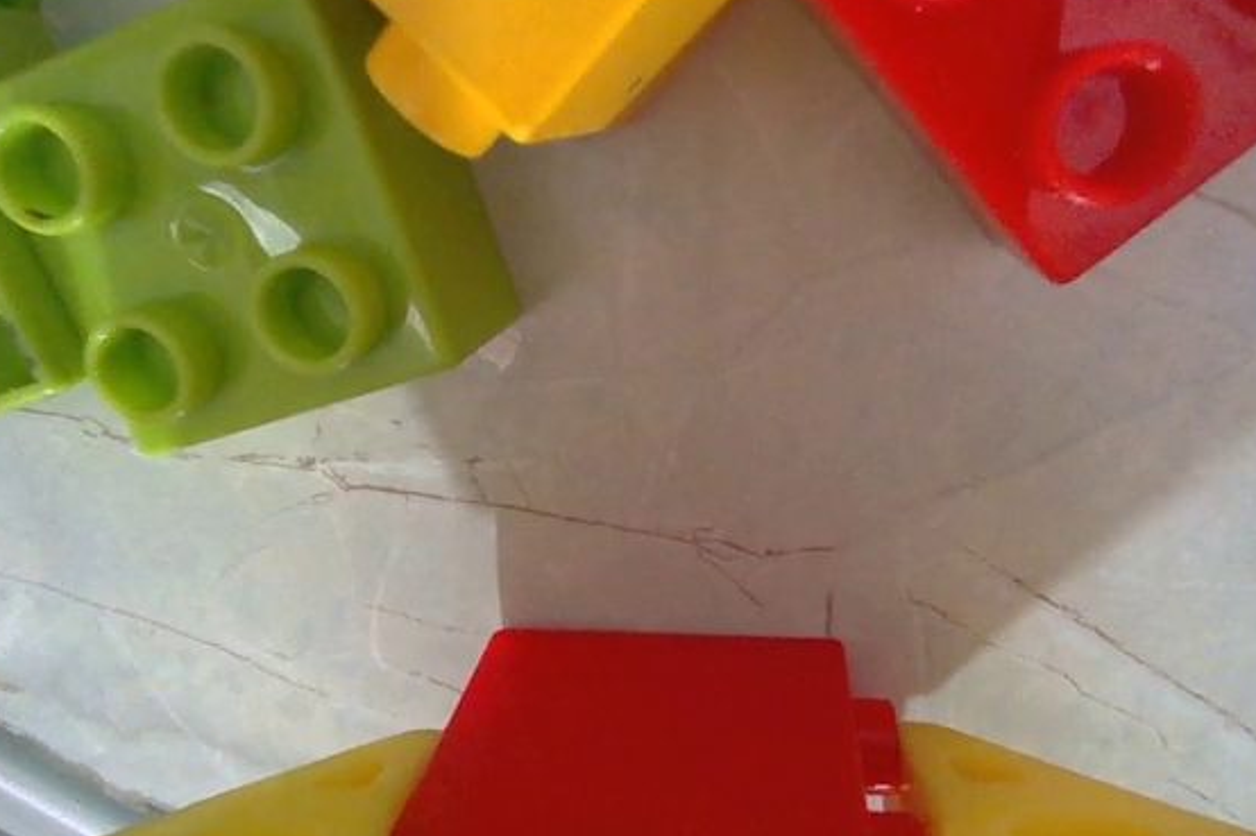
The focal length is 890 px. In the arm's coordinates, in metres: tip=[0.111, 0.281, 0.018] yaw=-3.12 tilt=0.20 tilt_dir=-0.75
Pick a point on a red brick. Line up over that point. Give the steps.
Red brick: pixel (660, 780)
Going straight down, the gripper lands at: (663, 776)
Offset right in the image ~ 0.002 m
Offset up in the image ~ 0.011 m
Image right, in the arm's axes = (cos(yaw), sin(yaw)) = (cos(-3.12), sin(-3.12)) = (-1.000, -0.022)
Image up, in the arm's axes = (-sin(yaw), cos(yaw)) = (0.022, -1.000)
Move = offset right * image right + offset up * image up = 0.002 * (-1.000, -0.022) + 0.011 * (0.022, -1.000) = (-0.002, -0.011) m
New position = tip + move = (0.111, 0.281) + (-0.002, -0.011) = (0.109, 0.270) m
Distance to move = sqrt((-0.002)**2 + (-0.011)**2) = 0.011 m
Lined up before moving (within 0.02 m)? 0.011 < 0.02, so yes
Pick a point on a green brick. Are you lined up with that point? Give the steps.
Green brick: pixel (232, 234)
Going straight down, the gripper lands at: (663, 776)
Offset right in the image ~ -0.031 m
Offset up in the image ~ 0.057 m
Image right, in the arm's axes = (cos(yaw), sin(yaw)) = (cos(-3.12), sin(-3.12)) = (-1.000, -0.022)
Image up, in the arm's axes = (-sin(yaw), cos(yaw)) = (0.022, -1.000)
Move = offset right * image right + offset up * image up = -0.031 * (-1.000, -0.022) + 0.057 * (0.022, -1.000) = (0.032, -0.056) m
New position = tip + move = (0.111, 0.281) + (0.032, -0.056) = (0.143, 0.225) m
Distance to move = sqrt(0.032**2 + (-0.056)**2) = 0.064 m
Lined up (within 0.02 m)? 0.064 >= 0.02, so no
